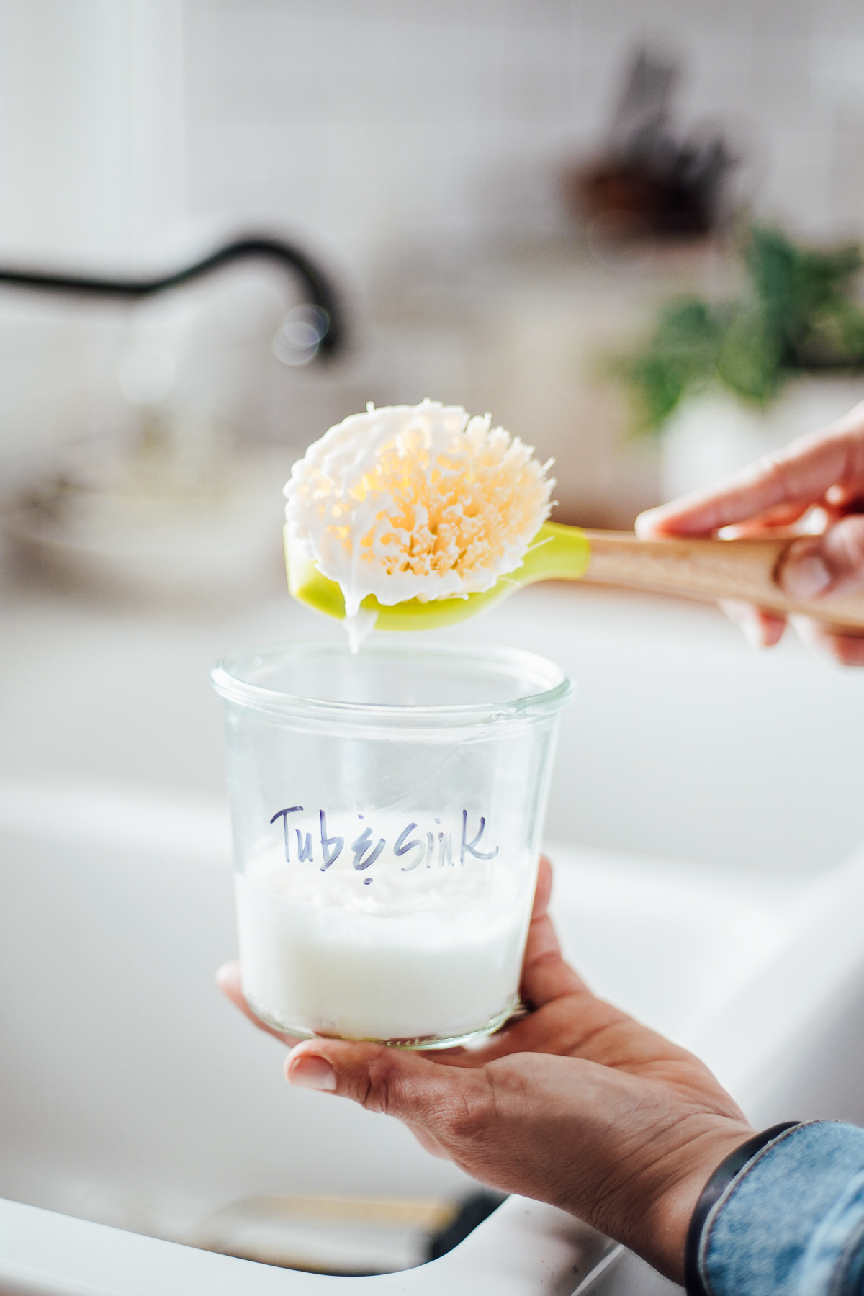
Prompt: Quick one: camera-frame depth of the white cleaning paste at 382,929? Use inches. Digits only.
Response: 21.0

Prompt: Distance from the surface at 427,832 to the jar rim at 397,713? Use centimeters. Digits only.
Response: 4.0

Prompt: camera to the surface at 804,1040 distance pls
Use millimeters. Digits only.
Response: 599

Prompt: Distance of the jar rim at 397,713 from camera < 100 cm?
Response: Yes

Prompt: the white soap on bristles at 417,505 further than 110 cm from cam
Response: No

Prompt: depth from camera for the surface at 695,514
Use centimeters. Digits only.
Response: 70.3

